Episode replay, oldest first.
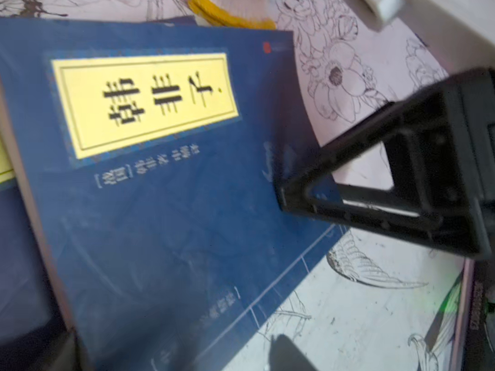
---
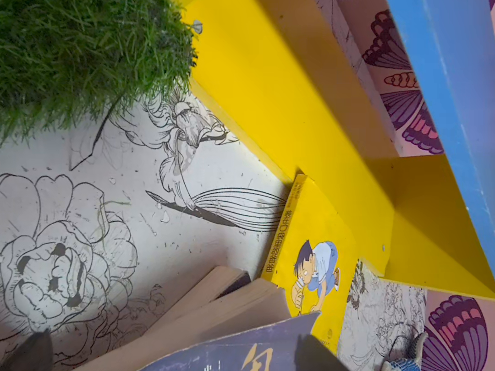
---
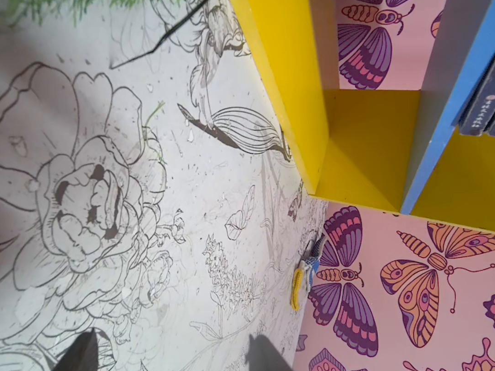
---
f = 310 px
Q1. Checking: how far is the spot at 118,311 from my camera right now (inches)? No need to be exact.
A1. I'd say 6 inches.

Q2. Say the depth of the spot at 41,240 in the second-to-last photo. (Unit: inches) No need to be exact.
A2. Estimated at 6 inches.

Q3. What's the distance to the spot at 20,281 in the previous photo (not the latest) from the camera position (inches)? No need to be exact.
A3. About 5 inches from the camera.

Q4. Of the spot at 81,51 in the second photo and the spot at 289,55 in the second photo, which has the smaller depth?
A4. The spot at 81,51 in the second photo sits closer.

